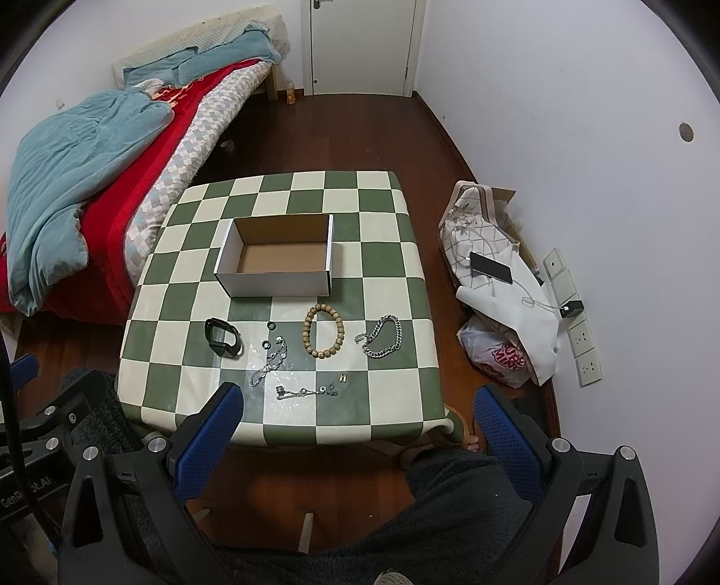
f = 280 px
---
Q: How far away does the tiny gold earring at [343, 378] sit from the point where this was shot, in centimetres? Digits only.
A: 39.1
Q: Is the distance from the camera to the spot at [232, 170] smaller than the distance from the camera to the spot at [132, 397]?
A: No.
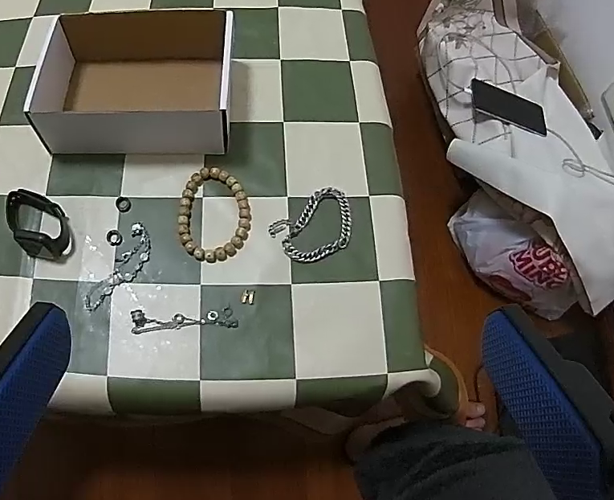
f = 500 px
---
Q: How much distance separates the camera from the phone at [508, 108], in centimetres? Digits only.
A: 80.5
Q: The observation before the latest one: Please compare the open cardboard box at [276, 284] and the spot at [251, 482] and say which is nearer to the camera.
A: open cardboard box at [276, 284]
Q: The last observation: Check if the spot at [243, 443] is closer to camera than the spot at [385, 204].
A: No.
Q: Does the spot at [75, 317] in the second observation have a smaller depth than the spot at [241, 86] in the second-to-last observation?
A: Yes.
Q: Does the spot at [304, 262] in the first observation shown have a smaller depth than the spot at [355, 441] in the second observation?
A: Yes.
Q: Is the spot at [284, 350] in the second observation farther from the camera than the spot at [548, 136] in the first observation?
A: No.
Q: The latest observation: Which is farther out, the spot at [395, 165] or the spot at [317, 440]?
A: spot at [317, 440]
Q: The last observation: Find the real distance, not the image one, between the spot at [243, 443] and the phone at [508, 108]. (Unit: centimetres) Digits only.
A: 72.6
